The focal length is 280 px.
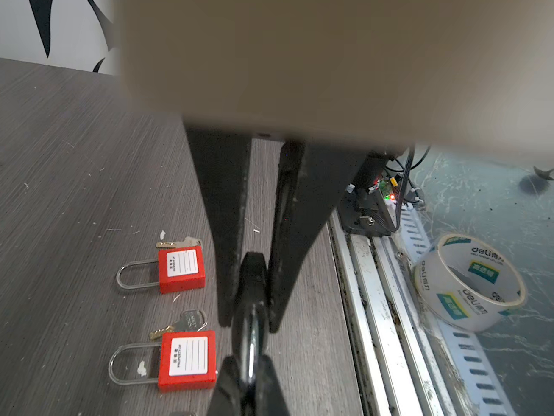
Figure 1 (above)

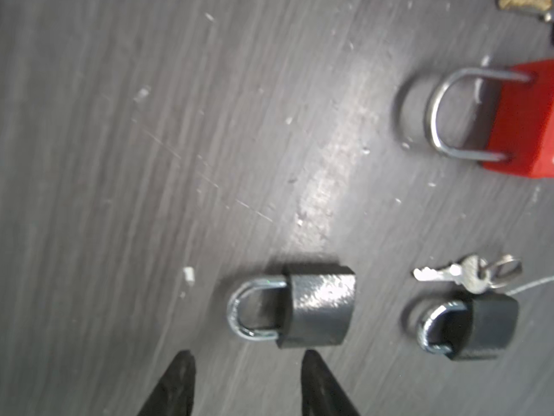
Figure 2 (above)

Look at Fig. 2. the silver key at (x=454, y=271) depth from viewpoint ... 14.4 centimetres.
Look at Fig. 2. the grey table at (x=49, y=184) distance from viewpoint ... 8.3 centimetres.
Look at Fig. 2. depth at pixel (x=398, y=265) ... 13.6 centimetres.
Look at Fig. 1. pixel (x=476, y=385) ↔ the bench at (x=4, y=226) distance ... 50.7 centimetres.
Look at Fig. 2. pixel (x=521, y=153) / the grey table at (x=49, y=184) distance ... 16.8 centimetres.
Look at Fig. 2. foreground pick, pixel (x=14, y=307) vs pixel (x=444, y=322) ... Pixel (x=14, y=307).
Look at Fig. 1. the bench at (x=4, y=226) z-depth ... 28.6 centimetres.
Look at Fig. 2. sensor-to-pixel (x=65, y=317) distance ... 9.6 centimetres.
